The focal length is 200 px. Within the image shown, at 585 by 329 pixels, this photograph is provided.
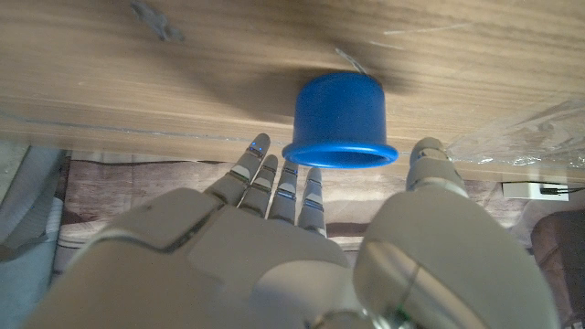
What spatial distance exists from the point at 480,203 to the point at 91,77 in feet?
2.93

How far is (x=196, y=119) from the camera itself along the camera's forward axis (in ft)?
0.73

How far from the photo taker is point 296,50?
0.358ft

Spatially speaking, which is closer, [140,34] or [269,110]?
[140,34]

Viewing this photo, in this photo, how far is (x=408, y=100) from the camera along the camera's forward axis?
157mm

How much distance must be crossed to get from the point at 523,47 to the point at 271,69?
12.9cm

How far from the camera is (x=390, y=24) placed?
90 mm

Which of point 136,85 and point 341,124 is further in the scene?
point 136,85

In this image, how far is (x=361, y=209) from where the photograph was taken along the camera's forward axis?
1.928 ft

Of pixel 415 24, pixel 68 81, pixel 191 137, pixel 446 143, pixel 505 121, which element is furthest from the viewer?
pixel 191 137

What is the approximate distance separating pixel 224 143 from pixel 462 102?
30.9cm

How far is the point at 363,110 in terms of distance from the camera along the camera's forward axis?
11.2cm

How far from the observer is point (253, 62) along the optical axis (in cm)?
12.1

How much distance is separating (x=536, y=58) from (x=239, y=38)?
0.15 m

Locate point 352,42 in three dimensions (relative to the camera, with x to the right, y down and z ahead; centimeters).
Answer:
(2.8, -6.0, 10.1)

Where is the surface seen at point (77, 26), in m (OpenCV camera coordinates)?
(-0.108, -0.067, 0.100)

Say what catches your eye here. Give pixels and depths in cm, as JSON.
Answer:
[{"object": "bowl", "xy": [340, 120], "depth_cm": 11.1}]

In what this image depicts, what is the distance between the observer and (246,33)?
0.324 feet
